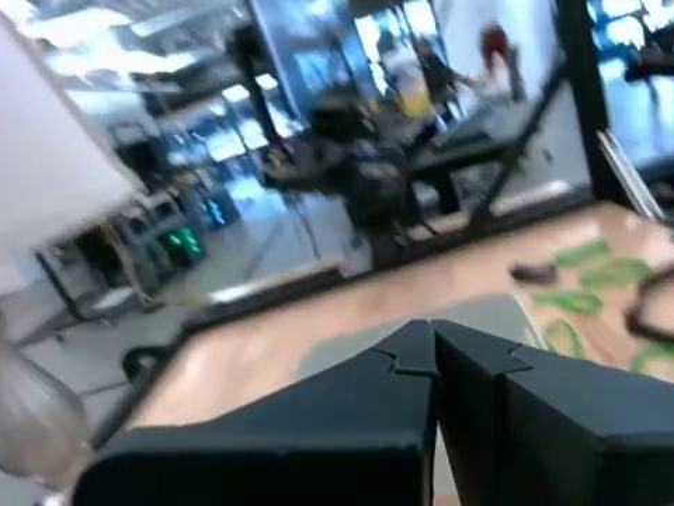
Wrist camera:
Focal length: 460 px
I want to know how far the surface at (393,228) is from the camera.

744 millimeters

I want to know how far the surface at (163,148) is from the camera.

4733 millimeters

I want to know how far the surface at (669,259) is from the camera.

473 millimeters

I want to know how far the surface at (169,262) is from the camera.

4474 millimeters

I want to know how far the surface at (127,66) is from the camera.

4567 millimeters

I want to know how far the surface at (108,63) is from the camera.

4568 millimeters

